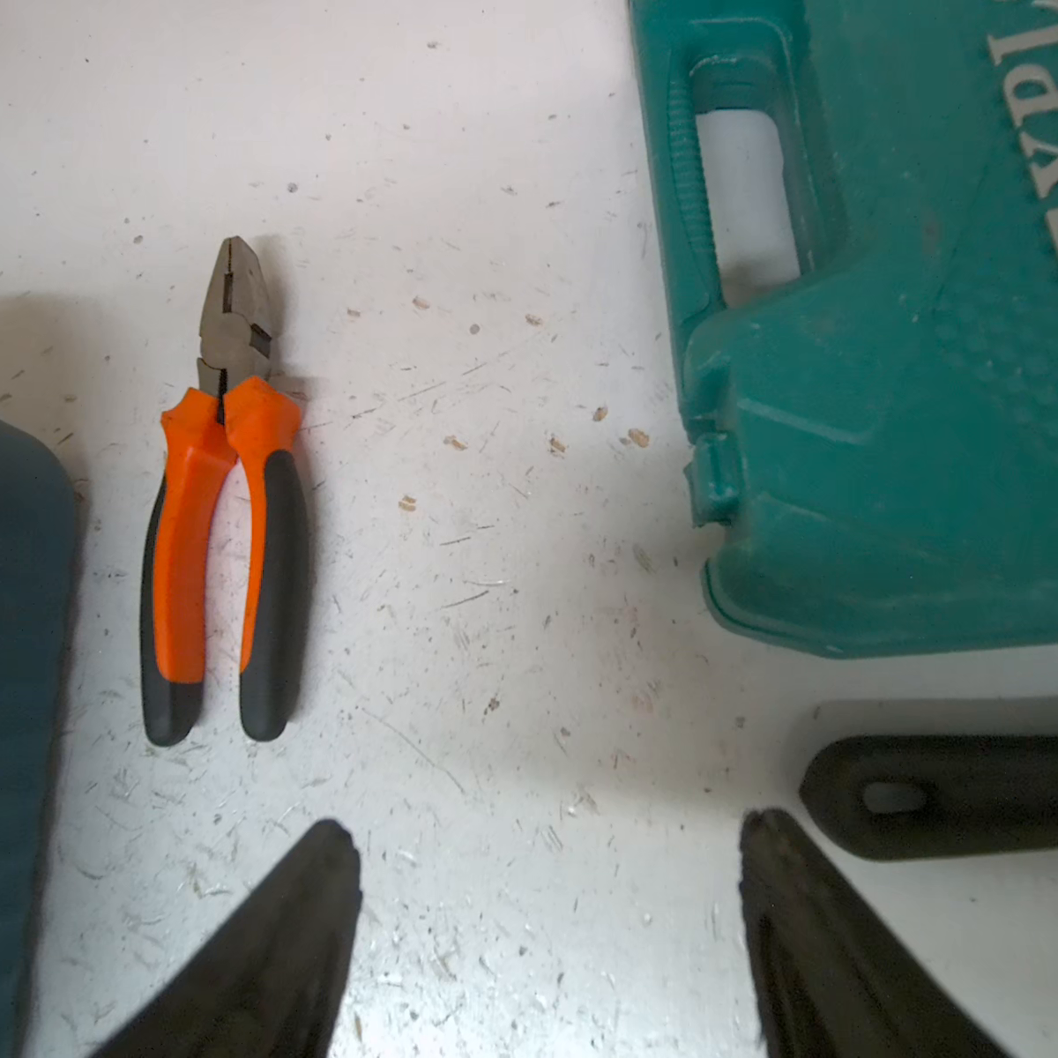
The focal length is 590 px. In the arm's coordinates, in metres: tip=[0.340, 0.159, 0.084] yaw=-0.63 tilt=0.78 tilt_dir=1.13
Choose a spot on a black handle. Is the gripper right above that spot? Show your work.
Black handle: at (905, 799)
Spot straight below the gripper: (604, 800)
Offset right in the image ≈ 0.075 m
Offset up in the image ≈ 0.003 m
Image right, in the arm's axes = (cos(yaw), sin(yaw)) = (cos(-0.63), sin(-0.63)) = (0.808, -0.589)
Image up, in the arm's axes = (-sin(yaw), cos(yaw)) = (0.589, 0.808)
Move = offset right × image right + offset up × image up = 0.075 × (0.808, -0.589) + 0.003 × (0.589, 0.808) = (0.062, -0.042) m
Target = tip + move = (0.340, 0.159) + (0.062, -0.042) = (0.402, 0.117) m
Distance to move = √(0.062² + (-0.042)²) = 0.075 m
Lined up (within 0.02 m)? 0.075 ≥ 0.02, so no
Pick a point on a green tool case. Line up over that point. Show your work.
Green tool case: at (1033, 428)
Spot straight below the gripper: (604, 800)
Offset right in the image ≈ 0.092 m
Offset up in the image ≈ 0.073 m
Image right, in the arm's axes = (cos(yaw), sin(yaw)) = (cos(-0.63), sin(-0.63)) = (0.808, -0.589)
Image up, in the arm's axes = (-sin(yaw), cos(yaw)) = (0.589, 0.808)
Move = offset right × image right + offset up × image up = 0.092 × (0.808, -0.589) + 0.073 × (0.589, 0.808) = (0.117, 0.005) m
Target = tip + move = (0.340, 0.159) + (0.117, 0.005) = (0.457, 0.164) m
Distance to move = √(0.117² + 0.005²) = 0.117 m
Lined up to begin with (within 0.02 m)? 0.117 ≥ 0.02, so no
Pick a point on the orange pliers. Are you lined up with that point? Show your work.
Orange pliers: at (234, 420)
Spot straight below the gripper: (604, 800)
Offset right in the image ≈ -0.117 m
Offset up in the image ≈ 0.106 m
Image right, in the arm's axes = (cos(yaw), sin(yaw)) = (cos(-0.63), sin(-0.63)) = (0.808, -0.589)
Image up, in the arm's axes = (-sin(yaw), cos(yaw)) = (0.589, 0.808)
Move = offset right × image right + offset up × image up = -0.117 × (0.808, -0.589) + 0.106 × (0.589, 0.808) = (-0.032, 0.155) m
Target = tip + move = (0.340, 0.159) + (-0.032, 0.155) = (0.308, 0.314) m
Distance to move = √((-0.032)² + 0.155²) = 0.158 m
Lined up (within 0.02 m)? 0.158 ≥ 0.02, so no
